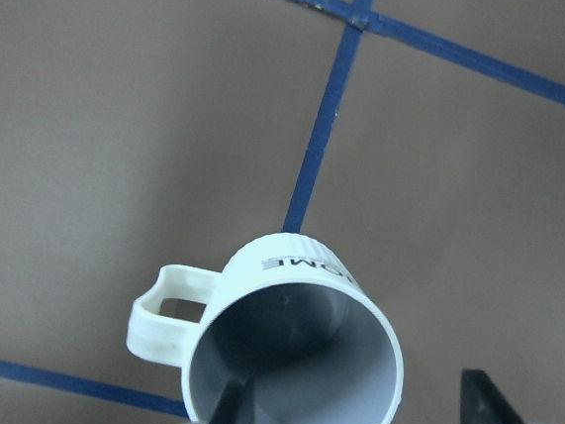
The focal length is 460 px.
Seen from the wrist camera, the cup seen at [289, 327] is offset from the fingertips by 0.031 m left.
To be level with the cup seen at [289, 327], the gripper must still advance 0.114 m.
